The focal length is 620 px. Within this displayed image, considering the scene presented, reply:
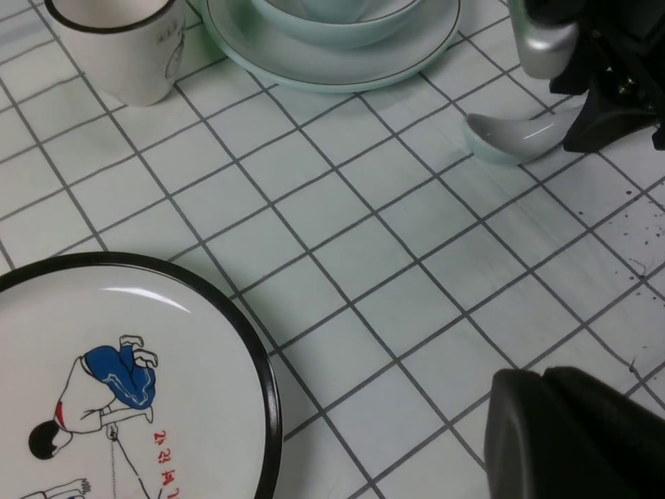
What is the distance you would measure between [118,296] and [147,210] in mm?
63

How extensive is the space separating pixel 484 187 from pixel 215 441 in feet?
0.71

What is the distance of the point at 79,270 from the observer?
0.32 m

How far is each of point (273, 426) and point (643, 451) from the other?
22.2 cm

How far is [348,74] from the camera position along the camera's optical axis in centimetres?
41.6

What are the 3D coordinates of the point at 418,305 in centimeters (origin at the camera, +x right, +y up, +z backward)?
(4.7, -3.1, -34.5)

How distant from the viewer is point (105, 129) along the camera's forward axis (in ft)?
1.29

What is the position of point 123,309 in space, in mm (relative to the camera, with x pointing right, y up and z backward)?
(-110, -31, -323)

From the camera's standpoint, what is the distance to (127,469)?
0.29 meters

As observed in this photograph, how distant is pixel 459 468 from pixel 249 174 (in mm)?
204

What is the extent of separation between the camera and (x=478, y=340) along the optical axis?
1.106 feet

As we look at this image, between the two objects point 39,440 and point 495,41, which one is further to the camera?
point 495,41

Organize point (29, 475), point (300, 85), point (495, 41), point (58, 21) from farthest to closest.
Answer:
point (495, 41), point (300, 85), point (58, 21), point (29, 475)

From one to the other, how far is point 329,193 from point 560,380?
279 mm

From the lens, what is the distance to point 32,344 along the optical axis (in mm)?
312

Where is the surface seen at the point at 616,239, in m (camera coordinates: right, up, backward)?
(0.165, 0.006, -0.375)

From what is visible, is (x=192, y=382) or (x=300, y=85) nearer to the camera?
(x=192, y=382)

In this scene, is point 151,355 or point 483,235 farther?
point 483,235

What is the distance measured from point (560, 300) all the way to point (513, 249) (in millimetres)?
38

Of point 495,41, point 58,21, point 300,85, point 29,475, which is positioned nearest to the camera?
point 29,475

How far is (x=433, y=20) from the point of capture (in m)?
0.44

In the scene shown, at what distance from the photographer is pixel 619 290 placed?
1.174ft

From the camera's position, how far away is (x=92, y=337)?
31.6cm
